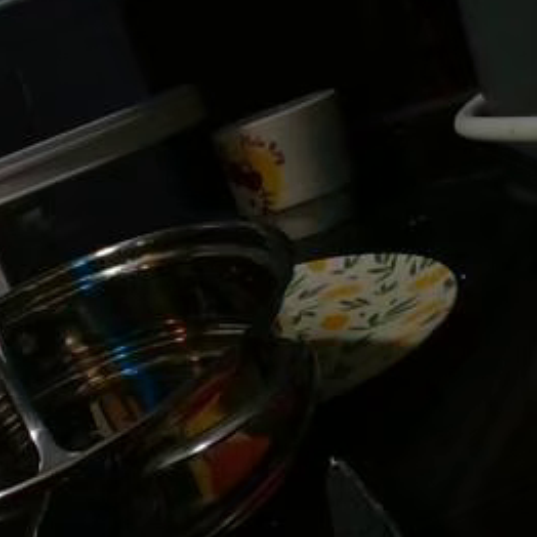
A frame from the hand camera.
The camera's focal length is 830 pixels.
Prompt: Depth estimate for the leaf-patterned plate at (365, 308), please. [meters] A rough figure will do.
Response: 0.38 m

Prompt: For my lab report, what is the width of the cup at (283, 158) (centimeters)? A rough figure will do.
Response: 8 cm

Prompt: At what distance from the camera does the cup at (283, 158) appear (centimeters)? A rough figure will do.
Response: 52 cm

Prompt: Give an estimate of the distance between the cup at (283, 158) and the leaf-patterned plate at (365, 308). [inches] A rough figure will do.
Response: 7 in

